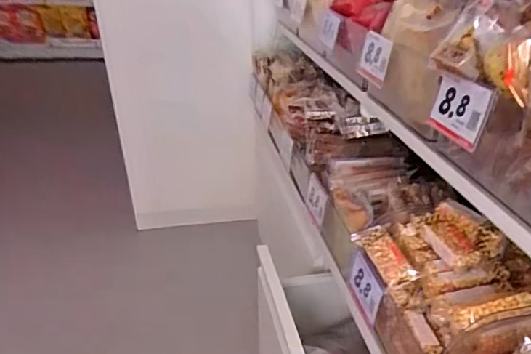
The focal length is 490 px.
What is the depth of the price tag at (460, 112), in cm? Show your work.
Edge pixels: (472, 81), (452, 141)
Physical size ≈ 6.7 cm
Size in the image = sqrt((472 - 452)^2 + (141 - 81)^2) = 63 px
Depth = focal length * physical size / size in the image = 490 * 6.7 / 63 = 52.1 cm
